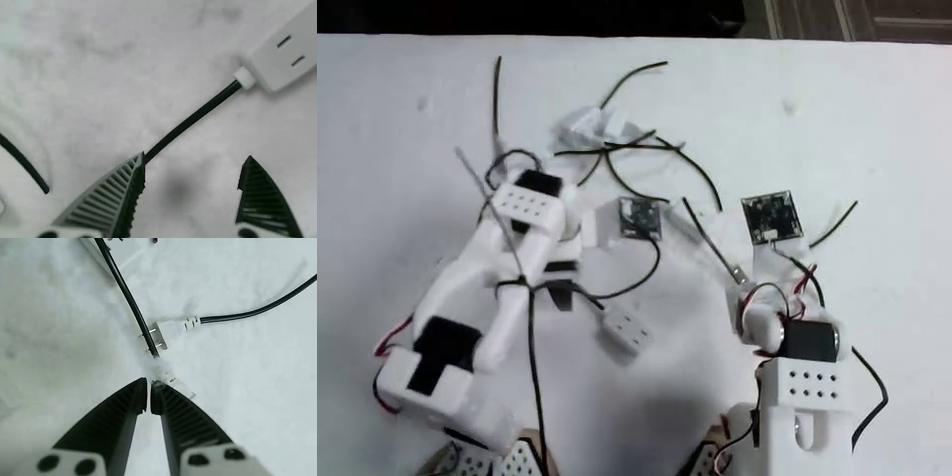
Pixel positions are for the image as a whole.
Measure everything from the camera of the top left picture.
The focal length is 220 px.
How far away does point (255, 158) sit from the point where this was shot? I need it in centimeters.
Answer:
14.4
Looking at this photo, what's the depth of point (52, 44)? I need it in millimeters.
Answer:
115
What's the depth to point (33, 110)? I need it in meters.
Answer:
0.131
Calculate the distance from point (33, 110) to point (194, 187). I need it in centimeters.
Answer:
11.3
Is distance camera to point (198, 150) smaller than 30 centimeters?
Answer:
Yes
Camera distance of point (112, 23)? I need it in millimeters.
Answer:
112
